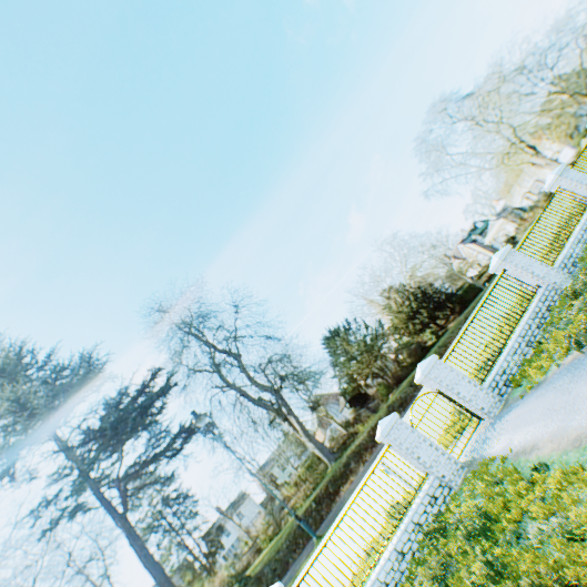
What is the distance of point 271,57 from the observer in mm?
61423

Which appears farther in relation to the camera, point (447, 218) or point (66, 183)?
point (447, 218)

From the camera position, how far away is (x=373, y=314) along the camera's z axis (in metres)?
69.0

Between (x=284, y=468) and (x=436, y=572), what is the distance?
61.7m

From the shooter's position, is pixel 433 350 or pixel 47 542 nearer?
pixel 47 542

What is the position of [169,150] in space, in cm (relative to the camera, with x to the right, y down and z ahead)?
(-2257, -2572, 6354)

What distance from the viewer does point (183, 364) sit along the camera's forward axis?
213 ft

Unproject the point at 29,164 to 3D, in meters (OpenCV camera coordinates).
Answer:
(-42.59, -20.68, 55.08)

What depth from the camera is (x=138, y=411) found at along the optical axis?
198 ft

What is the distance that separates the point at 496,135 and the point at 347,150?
2368 centimetres

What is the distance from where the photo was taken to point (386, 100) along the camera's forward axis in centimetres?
6366

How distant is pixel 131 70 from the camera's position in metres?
57.6

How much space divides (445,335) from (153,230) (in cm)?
5658

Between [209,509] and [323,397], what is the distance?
90.3ft

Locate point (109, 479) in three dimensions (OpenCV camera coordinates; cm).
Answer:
(-3032, 3063, 5522)

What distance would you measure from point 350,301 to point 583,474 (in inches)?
2561

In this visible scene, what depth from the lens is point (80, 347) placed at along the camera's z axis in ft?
193

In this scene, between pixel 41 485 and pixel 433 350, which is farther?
pixel 433 350

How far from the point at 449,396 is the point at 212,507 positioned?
197 feet

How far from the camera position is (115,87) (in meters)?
57.7

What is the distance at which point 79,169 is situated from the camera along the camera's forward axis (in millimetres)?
58412
